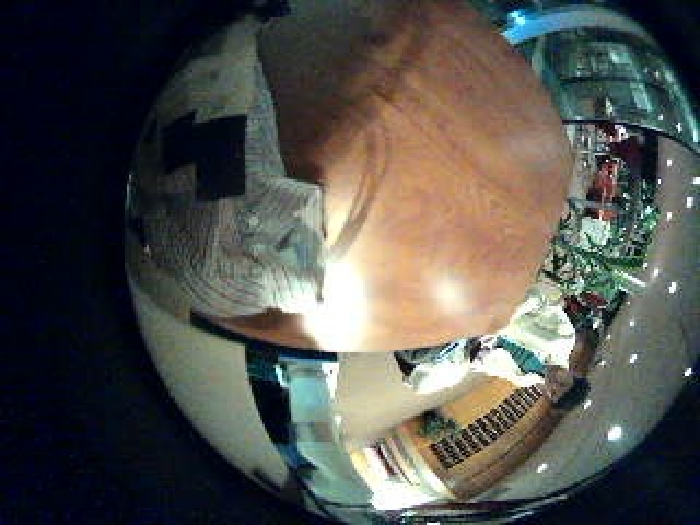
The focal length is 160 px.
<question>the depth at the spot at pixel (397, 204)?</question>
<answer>17.5 cm from the camera.</answer>
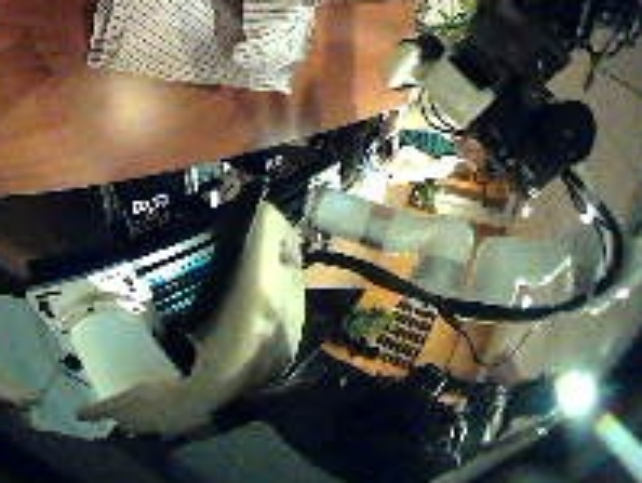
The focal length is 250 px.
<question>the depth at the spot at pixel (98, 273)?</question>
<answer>22.4 cm from the camera.</answer>
